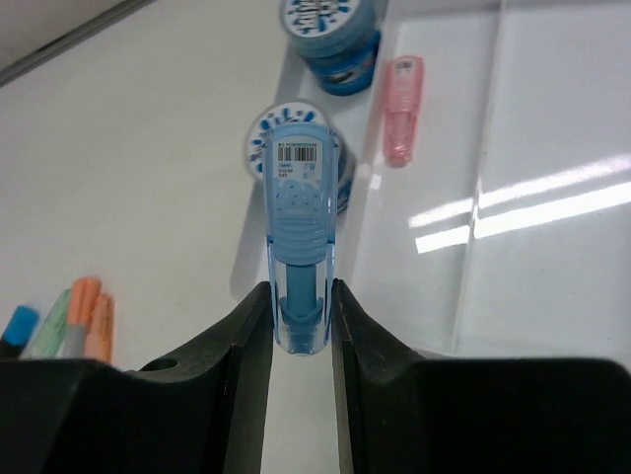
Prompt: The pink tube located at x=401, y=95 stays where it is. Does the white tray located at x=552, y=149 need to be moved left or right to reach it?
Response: left

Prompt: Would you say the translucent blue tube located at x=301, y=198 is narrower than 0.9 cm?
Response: no

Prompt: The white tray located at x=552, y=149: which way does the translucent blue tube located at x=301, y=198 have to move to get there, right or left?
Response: right

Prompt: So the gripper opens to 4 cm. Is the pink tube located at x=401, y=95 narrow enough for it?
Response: yes

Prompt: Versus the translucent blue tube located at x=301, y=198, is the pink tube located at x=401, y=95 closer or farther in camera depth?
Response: farther

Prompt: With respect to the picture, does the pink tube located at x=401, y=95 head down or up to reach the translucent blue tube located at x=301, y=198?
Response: down

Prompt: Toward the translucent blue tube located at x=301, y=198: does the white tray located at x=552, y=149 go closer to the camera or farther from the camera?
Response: closer

